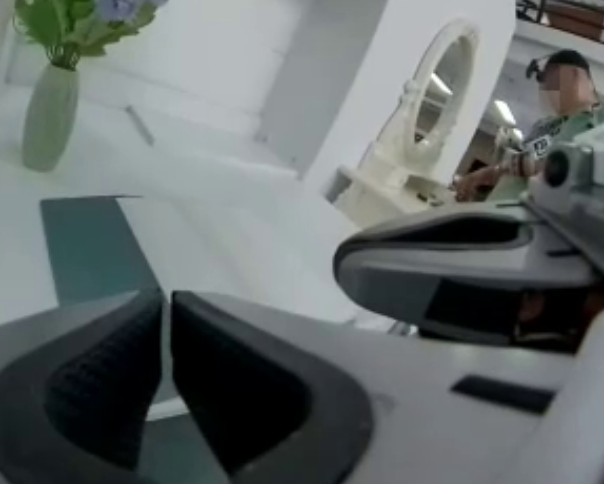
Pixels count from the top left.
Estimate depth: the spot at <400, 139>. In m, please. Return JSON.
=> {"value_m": 1.445}
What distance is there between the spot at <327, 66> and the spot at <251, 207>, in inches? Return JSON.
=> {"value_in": 18.4}
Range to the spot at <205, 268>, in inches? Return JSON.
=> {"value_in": 13.0}
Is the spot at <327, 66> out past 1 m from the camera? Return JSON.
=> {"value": false}
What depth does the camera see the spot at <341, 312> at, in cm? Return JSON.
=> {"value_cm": 41.1}
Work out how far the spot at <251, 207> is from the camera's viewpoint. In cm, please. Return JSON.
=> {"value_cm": 52.5}
